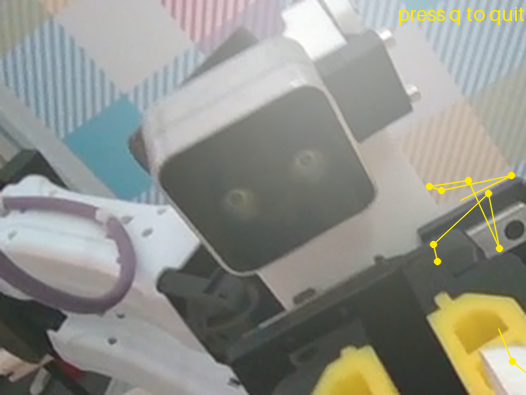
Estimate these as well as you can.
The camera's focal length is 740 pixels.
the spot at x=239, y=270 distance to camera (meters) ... 0.179
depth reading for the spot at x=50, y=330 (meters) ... 0.522
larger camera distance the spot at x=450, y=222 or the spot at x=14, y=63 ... spot at x=14, y=63
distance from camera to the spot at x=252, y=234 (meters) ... 0.174
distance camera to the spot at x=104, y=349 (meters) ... 0.496
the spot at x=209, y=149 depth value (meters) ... 0.157
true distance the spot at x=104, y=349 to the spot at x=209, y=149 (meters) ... 0.367
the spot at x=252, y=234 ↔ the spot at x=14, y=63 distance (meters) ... 0.601
